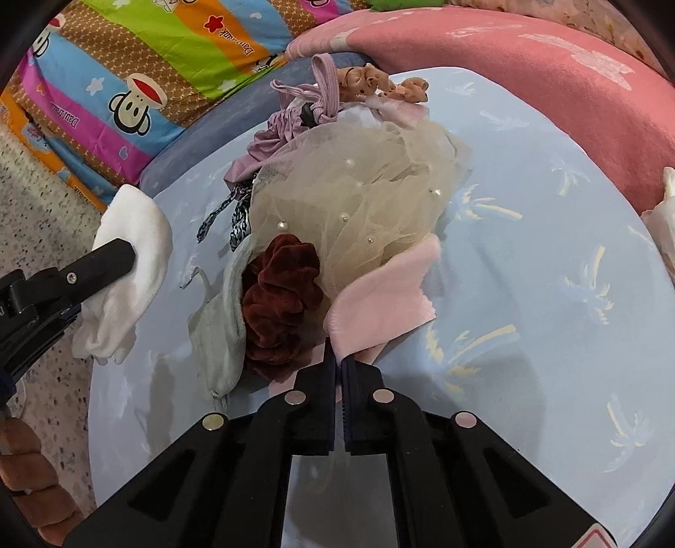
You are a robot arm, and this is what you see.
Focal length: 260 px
(1) 280 mm — is the pink cloth at x=384, y=304 closer than that to the camera?
Solution: Yep.
(2) Length of the straight line joining the grey pouch at x=220, y=332 and the pink cloth at x=384, y=304?
Solution: Roughly 84 mm.
(3) Depth to the dark red scrunchie at x=278, y=304, please.
Solution: Roughly 108 mm.
